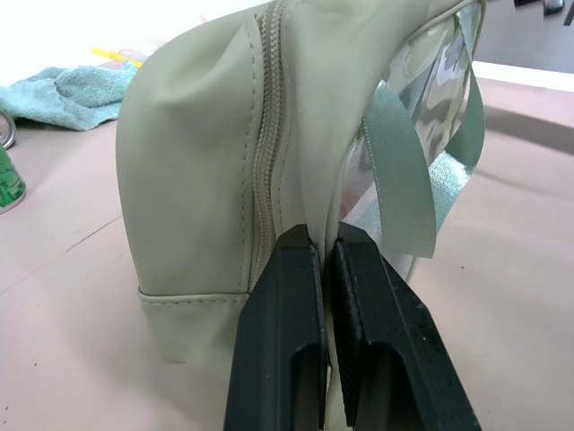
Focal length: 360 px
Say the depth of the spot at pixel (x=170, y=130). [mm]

98 mm.

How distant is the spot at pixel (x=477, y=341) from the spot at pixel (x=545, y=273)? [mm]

81 mm.

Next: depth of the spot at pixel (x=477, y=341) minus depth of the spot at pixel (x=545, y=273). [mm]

-38 mm.

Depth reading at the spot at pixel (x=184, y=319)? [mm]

127 mm.

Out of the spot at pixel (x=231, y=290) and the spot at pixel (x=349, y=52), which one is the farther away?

The spot at pixel (x=231, y=290).

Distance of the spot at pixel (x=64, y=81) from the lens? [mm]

439 mm.

